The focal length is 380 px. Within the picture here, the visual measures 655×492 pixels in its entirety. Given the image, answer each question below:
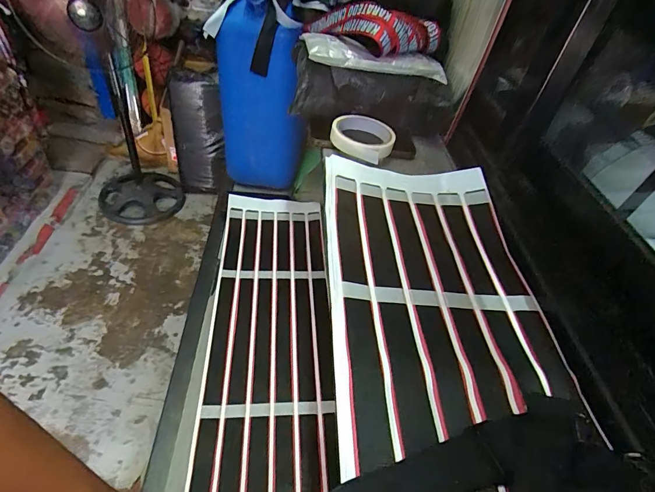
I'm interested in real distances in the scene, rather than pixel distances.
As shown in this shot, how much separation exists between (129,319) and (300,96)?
133.8 centimetres

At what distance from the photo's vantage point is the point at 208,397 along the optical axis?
564 millimetres

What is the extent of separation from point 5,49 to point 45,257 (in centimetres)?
86.9

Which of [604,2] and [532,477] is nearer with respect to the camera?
[532,477]

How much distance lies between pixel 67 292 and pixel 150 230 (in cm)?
46.5

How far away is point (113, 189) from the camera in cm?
211.1

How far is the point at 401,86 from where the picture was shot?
1.945ft

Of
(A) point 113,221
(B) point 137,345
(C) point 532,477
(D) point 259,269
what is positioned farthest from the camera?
(A) point 113,221

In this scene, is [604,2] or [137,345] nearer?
[604,2]

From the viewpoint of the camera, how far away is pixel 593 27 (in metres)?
0.380

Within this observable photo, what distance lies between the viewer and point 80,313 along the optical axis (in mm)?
1541

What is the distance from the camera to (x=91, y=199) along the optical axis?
2.028m

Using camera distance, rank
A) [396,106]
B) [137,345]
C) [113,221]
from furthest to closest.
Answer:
[113,221], [137,345], [396,106]

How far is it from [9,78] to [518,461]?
2.104 m

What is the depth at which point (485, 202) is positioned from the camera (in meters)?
0.492

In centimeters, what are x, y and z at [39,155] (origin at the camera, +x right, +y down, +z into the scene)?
(-136.7, -42.7, 180.4)

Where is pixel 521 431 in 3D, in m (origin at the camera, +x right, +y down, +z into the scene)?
(0.144, 0.137, 0.282)

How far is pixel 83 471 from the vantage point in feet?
1.122

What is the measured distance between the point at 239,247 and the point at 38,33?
4.392ft

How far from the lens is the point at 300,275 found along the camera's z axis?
0.762 meters

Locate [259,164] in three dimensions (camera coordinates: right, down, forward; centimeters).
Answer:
(-16.7, -20.0, 92.7)

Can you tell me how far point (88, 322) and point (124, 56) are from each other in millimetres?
1669

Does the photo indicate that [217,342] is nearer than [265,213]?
Yes
